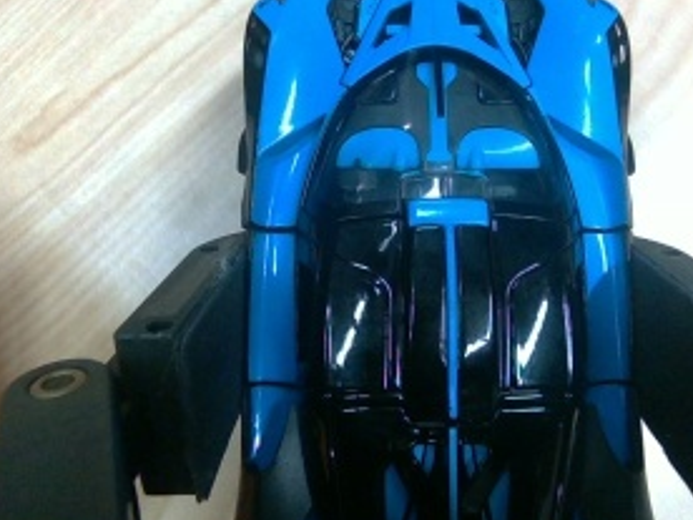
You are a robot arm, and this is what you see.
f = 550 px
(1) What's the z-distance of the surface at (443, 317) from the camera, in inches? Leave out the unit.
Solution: 3
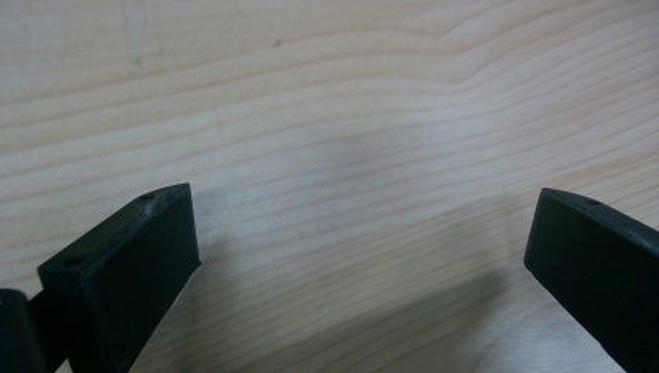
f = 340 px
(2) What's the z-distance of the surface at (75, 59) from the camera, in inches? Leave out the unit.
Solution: 5
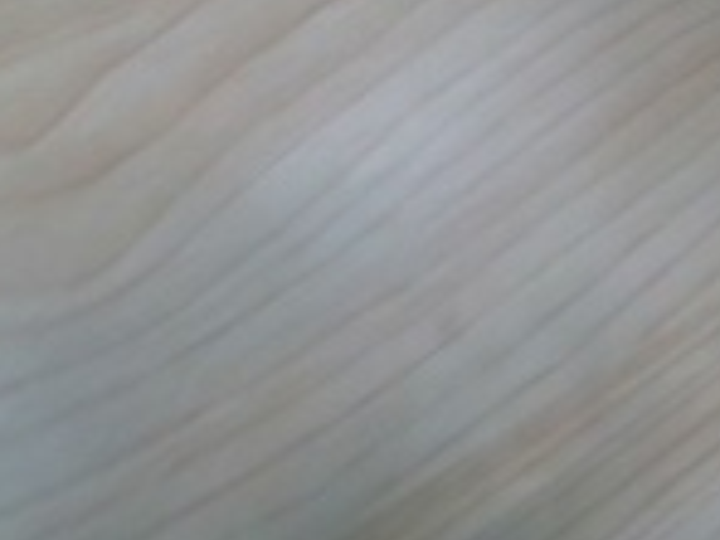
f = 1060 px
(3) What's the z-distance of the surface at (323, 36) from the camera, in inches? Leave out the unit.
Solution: 7
